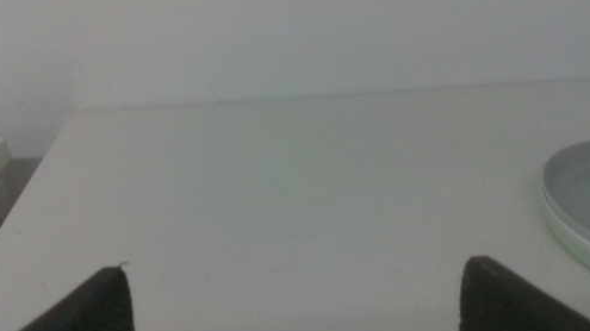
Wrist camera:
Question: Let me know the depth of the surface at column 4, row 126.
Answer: 631 mm.

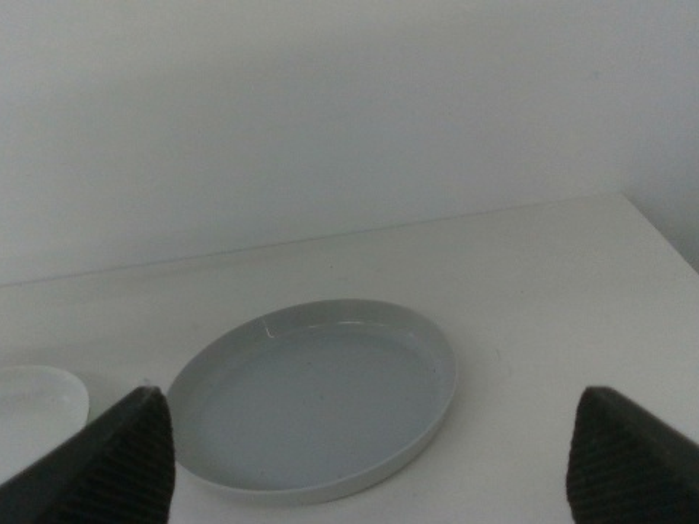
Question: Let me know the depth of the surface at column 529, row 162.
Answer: 615 mm.

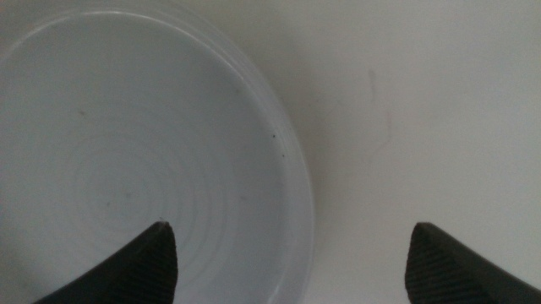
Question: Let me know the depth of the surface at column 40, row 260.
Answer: 202 mm.

